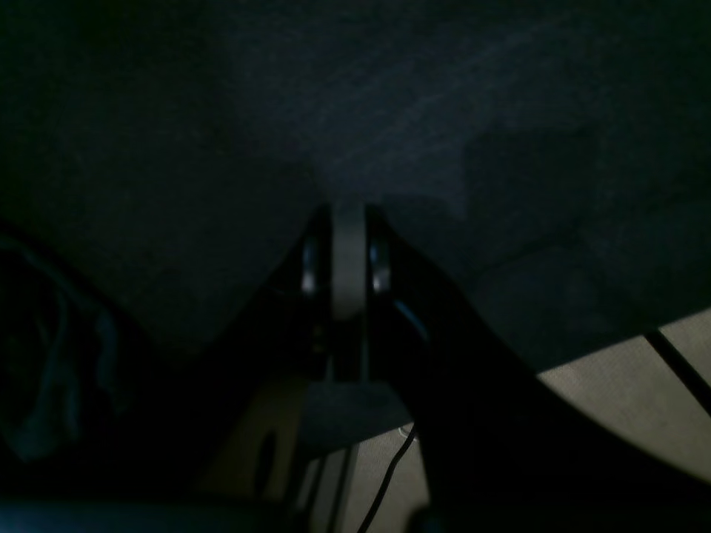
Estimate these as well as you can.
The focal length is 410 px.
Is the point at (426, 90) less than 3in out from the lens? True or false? false
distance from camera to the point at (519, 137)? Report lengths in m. 0.14m
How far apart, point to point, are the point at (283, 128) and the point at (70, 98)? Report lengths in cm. 9cm
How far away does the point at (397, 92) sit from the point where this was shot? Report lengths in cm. 14cm
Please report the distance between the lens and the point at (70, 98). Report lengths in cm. 16cm
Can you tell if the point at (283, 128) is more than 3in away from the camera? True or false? true
